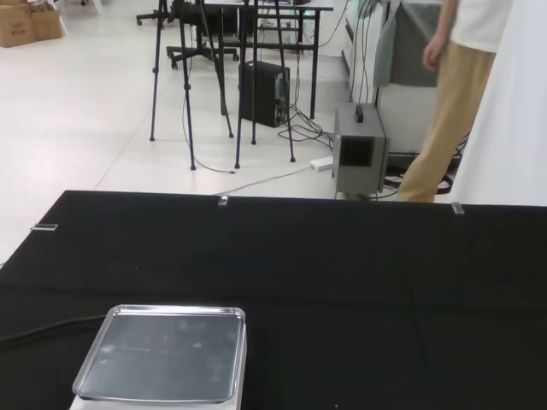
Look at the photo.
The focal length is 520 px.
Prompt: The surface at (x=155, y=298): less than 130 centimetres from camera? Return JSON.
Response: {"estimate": true}

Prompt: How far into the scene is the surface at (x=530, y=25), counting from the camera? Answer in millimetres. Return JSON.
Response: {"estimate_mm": 1341}

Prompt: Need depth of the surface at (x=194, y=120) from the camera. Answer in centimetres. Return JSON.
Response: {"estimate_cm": 335.9}

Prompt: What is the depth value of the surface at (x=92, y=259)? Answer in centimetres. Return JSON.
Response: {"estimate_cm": 92.7}

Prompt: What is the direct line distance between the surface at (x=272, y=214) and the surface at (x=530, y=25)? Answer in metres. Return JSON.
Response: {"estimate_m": 0.856}

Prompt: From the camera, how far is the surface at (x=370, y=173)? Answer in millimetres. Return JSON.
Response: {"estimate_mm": 2358}

